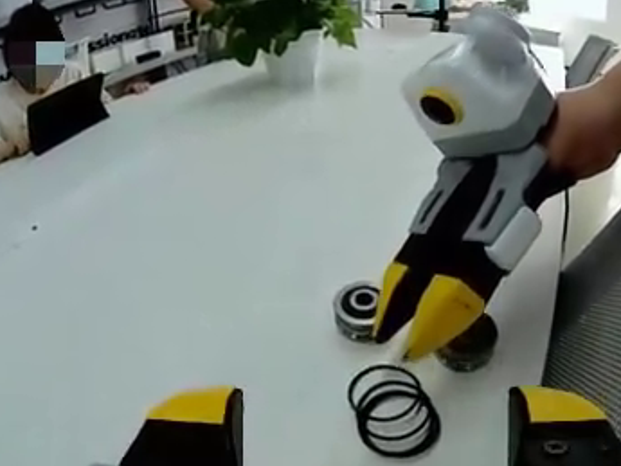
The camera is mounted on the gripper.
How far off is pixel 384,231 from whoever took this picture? It's 34.9 centimetres away.
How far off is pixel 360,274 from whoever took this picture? It's 30.6 centimetres away.
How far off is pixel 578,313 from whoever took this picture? It's 24.8 centimetres away.
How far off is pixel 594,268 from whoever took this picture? It's 24.2 centimetres away.
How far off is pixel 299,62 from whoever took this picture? It's 80.2 centimetres away.
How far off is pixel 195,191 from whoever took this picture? It's 45.9 centimetres away.
